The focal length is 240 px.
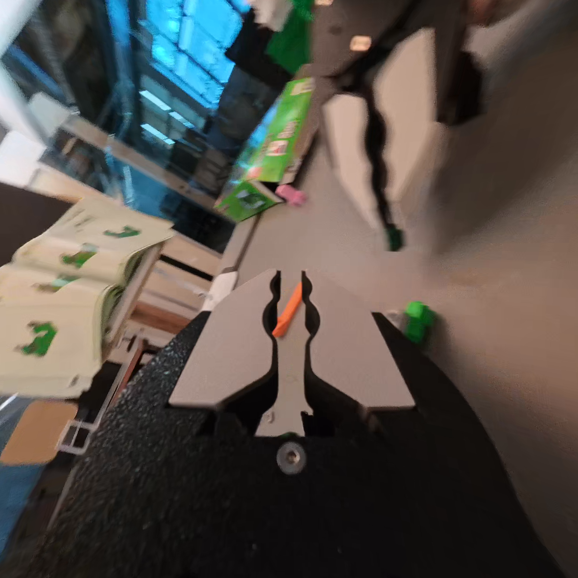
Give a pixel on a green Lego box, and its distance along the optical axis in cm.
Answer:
(272, 150), 43.1 cm

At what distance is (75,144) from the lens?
10.557ft

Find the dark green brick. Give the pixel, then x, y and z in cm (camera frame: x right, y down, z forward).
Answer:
(394,239), at (6.8, -3.2, 15.6)

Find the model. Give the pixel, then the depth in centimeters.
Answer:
(419, 319), 14.0 centimeters

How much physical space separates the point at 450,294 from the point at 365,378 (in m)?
0.111

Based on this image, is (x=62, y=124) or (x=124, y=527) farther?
(x=62, y=124)

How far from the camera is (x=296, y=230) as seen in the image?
36.8 cm

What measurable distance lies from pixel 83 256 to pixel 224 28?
527.0cm

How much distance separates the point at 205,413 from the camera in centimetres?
6.2

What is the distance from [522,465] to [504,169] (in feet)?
0.525

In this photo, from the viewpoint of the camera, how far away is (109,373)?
2.175m

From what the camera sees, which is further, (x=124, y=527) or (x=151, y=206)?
(x=151, y=206)

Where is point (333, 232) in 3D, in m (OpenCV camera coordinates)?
(0.051, -0.065, 0.280)

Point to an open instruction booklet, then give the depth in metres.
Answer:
(62, 281), 0.382 metres

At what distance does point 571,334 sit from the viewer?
0.333 ft

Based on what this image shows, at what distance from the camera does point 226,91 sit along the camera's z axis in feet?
12.282

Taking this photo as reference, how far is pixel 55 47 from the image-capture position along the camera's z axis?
3008mm

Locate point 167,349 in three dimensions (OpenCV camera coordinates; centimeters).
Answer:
(-3.9, 2.0, 7.9)

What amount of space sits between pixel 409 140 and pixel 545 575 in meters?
0.155

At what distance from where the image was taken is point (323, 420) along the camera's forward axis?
18.5cm

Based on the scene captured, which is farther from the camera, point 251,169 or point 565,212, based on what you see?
point 251,169
